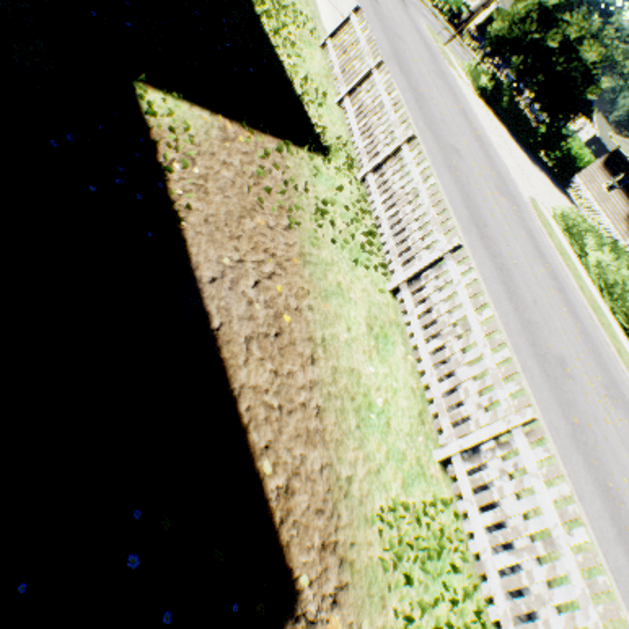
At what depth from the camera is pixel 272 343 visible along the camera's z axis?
531 centimetres

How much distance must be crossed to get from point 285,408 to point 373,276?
128 inches

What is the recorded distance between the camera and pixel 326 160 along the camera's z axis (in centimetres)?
851

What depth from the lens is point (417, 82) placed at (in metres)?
18.5

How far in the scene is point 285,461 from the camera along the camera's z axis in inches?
184

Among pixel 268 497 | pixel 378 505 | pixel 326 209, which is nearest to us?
pixel 268 497

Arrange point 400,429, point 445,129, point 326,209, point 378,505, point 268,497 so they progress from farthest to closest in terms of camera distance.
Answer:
point 445,129, point 326,209, point 400,429, point 378,505, point 268,497

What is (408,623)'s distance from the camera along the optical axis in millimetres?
4723

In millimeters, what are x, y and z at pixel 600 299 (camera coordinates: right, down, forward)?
(11458, -708, 20775)

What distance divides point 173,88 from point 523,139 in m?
35.1

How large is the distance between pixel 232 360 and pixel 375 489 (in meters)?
1.93

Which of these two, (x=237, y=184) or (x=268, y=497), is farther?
(x=237, y=184)

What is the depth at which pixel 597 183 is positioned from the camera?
3671cm

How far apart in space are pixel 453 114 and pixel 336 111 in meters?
11.9

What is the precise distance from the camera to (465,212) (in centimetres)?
1337

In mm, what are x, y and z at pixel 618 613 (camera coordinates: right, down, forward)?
(2578, 2491, 4751)

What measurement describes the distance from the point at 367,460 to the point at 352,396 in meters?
0.68

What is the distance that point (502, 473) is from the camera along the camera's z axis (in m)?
5.81

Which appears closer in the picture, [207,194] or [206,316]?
[206,316]

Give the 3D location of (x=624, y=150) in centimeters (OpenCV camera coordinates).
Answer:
(2159, -1145, 3465)

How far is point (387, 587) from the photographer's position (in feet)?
15.8

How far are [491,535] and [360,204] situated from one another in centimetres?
517

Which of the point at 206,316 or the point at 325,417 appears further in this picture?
the point at 325,417
